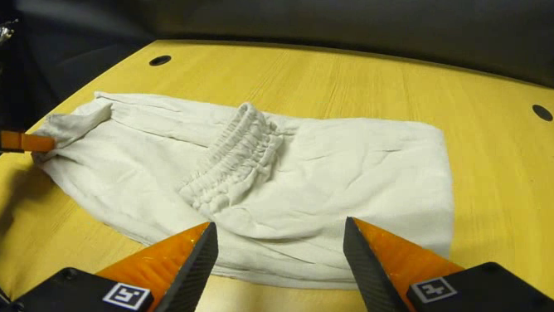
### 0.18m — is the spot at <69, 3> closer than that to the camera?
Nope.

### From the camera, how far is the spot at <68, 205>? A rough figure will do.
Maybe 0.28m.

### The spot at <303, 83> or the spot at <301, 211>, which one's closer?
Looks like the spot at <301, 211>.

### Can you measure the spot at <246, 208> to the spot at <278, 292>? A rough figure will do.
I get 0.10m.

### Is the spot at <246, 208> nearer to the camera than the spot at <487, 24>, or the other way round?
The spot at <246, 208> is in front.

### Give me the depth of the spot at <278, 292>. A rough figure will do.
0.21m, roughly.

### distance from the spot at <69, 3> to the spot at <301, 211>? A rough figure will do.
Somewhere around 0.84m.

